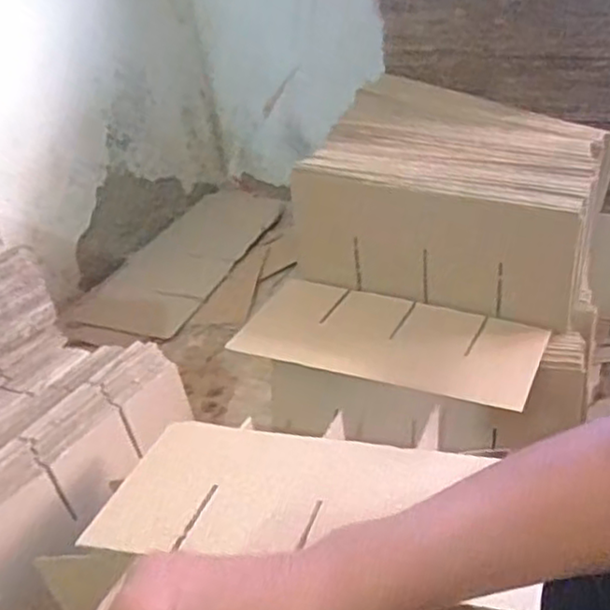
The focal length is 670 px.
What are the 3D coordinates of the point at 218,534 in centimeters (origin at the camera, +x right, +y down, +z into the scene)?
(-5.8, 16.3, 48.1)

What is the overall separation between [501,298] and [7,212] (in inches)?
25.96

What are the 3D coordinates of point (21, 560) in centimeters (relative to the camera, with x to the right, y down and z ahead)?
(-21.7, 20.3, 56.3)

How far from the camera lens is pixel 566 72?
0.79 m

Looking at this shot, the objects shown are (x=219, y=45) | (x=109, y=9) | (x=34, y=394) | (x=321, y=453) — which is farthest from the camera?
(x=219, y=45)

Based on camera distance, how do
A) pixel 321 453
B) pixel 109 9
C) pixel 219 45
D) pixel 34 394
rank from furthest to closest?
pixel 219 45, pixel 109 9, pixel 34 394, pixel 321 453

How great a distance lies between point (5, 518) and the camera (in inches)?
21.51

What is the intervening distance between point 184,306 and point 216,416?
9.35 inches

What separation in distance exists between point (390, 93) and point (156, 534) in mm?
616

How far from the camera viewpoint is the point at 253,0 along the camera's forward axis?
3.703 ft

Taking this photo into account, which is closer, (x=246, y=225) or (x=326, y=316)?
(x=326, y=316)

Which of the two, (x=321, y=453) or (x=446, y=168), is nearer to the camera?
(x=321, y=453)

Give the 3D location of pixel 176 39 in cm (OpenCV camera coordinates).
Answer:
(-18.8, -41.0, 114.4)

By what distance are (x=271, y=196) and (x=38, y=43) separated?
399 millimetres

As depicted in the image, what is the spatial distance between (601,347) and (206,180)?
744 mm

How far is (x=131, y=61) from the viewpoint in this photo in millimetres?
1095

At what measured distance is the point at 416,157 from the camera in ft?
2.44

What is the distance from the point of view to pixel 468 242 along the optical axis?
674mm

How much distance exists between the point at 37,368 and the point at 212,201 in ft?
1.97

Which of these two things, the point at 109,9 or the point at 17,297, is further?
the point at 109,9

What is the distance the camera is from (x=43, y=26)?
98.5cm

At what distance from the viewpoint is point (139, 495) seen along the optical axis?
1.702ft

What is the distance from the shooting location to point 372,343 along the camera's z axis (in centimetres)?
68.9
